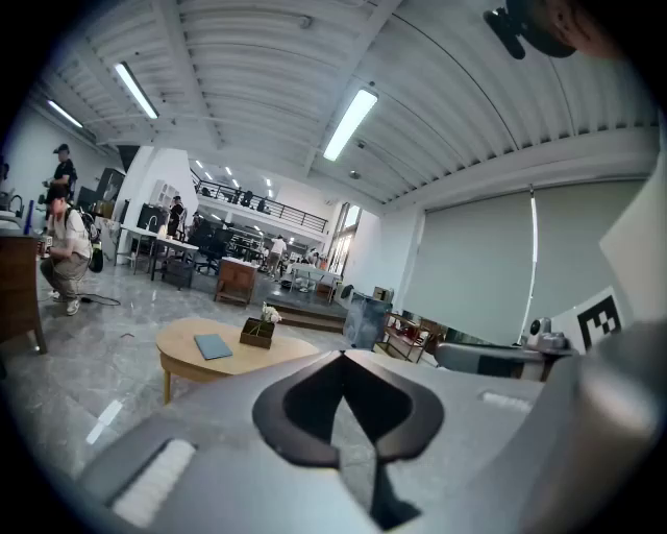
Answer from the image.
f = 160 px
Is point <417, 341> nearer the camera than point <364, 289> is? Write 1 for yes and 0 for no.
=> 1
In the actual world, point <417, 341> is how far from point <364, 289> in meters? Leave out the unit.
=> 1.62
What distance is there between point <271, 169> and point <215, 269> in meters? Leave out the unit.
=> 2.39
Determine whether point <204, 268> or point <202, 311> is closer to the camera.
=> point <202, 311>
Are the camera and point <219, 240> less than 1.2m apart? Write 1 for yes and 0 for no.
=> 0
